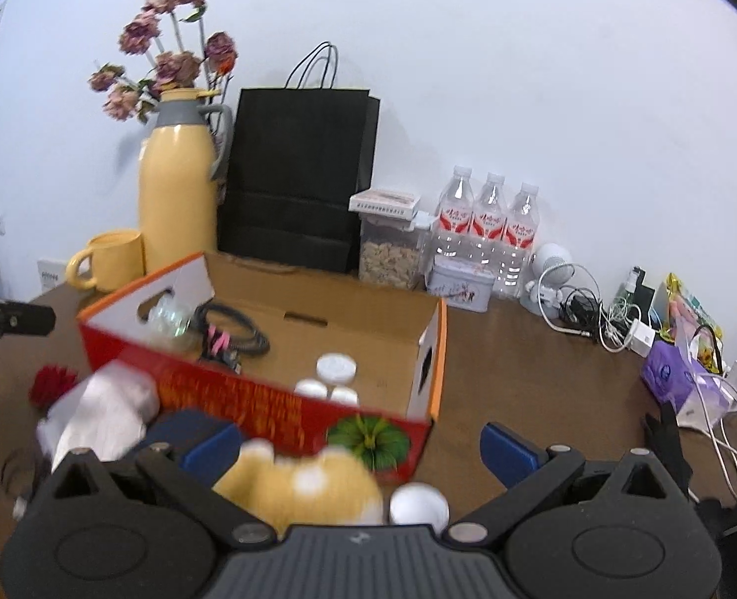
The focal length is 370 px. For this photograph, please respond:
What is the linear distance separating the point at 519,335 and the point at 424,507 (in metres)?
0.386

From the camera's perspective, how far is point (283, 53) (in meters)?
0.618

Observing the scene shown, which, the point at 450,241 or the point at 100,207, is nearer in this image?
the point at 450,241

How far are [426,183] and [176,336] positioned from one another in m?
0.520

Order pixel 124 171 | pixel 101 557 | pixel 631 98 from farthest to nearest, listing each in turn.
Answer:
pixel 124 171 → pixel 631 98 → pixel 101 557

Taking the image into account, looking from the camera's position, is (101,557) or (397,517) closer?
(101,557)

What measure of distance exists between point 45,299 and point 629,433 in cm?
85.3

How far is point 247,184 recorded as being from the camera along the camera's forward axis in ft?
2.056

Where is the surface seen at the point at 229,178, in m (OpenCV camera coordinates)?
(-0.255, -0.230, 0.630)

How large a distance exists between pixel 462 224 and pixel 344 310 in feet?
0.993

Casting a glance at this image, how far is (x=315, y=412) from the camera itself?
23.7 cm

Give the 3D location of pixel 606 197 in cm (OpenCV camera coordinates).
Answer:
(46.2, -21.1, 59.2)

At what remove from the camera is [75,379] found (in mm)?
257

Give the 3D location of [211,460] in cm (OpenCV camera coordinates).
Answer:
(-4.8, 4.8, 9.8)

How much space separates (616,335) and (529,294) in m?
0.191

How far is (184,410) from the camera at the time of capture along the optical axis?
246mm

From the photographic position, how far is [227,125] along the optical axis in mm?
492

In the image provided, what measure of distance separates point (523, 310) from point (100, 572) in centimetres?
69.1

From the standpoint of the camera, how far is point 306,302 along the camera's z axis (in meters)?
0.464

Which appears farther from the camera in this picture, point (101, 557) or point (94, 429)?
point (94, 429)

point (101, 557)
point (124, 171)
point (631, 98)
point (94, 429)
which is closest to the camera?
point (101, 557)

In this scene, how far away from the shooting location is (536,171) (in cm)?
61.2

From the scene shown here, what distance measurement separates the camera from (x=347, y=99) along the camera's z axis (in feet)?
1.753
